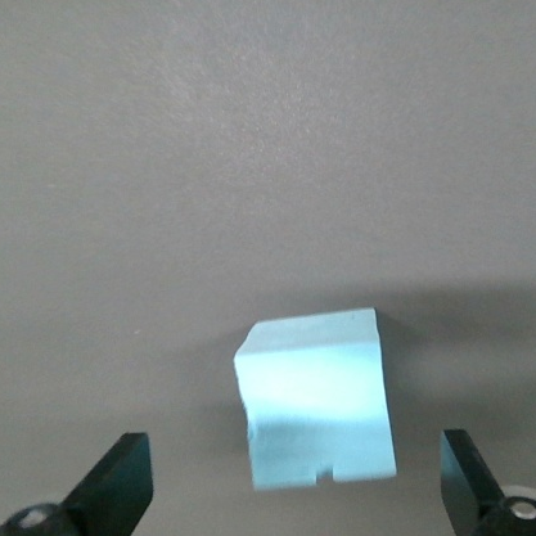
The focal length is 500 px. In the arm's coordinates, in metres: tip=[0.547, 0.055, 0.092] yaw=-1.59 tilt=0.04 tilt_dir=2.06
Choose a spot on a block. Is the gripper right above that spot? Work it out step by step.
Block: at (309, 372)
Going straight down, the gripper lands at: (307, 418)
Offset right in the picture ≈ 0.001 m
Offset up in the picture ≈ 0.020 m
Picture right, in the arm's axes = (cos(yaw), sin(yaw)) = (cos(-1.59), sin(-1.59)) = (-0.019, -1.000)
Picture up, in the arm's axes = (-sin(yaw), cos(yaw)) = (1.000, -0.019)
Move = offset right * picture right + offset up * picture up = 0.001 * (-0.019, -1.000) + 0.020 * (1.000, -0.019) = (0.020, -0.001) m
Target = tip + move = (0.547, 0.055) + (0.020, -0.001) = (0.567, 0.054) m
Length of the move = sqrt(0.020^2 + (-0.001)^2) = 0.02002 m
Lined up (within 0.02 m)? 0.02002 >= 0.02, so no
